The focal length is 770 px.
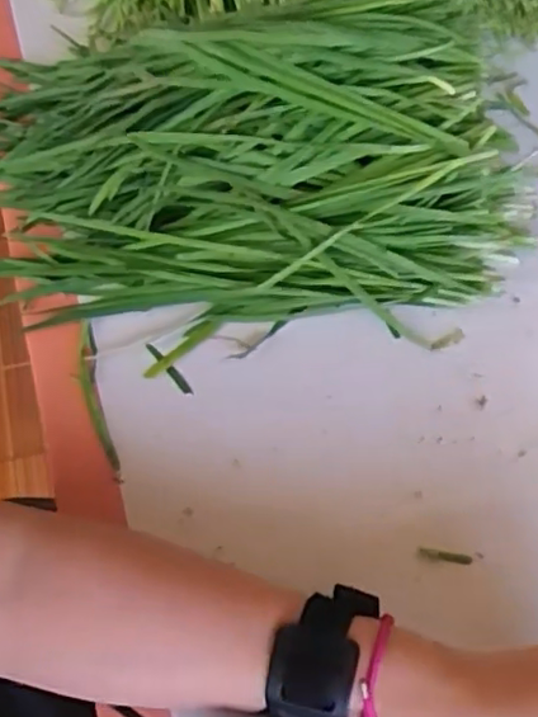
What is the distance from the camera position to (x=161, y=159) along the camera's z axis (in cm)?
44.5

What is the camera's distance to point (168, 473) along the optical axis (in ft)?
1.359

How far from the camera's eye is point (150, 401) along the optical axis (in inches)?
16.94

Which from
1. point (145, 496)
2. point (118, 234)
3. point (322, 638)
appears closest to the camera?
point (322, 638)

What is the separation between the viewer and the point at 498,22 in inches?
20.05

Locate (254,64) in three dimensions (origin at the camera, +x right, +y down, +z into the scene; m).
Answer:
(-0.008, -0.168, 0.436)

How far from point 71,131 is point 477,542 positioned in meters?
0.333

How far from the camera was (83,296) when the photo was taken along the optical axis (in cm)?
45.4

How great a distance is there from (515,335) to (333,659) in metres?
0.219

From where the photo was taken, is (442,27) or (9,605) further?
(442,27)

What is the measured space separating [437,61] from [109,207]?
8.25 inches

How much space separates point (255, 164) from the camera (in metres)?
0.443

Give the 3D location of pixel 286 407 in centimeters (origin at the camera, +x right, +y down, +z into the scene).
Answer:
(0.9, 2.7, 42.9)

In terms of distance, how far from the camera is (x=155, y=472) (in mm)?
415

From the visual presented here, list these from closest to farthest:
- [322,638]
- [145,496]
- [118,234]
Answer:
1. [322,638]
2. [145,496]
3. [118,234]

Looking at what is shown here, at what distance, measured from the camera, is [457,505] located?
40.8 cm

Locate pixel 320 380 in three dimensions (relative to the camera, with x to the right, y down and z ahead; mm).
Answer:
(29, 12, 433)

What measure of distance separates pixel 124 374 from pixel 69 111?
174 millimetres

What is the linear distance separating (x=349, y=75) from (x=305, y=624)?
0.295 m

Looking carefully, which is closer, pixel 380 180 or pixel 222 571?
pixel 222 571

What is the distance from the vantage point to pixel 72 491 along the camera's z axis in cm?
40.7

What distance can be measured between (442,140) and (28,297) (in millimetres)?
256

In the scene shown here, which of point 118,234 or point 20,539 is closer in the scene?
point 20,539
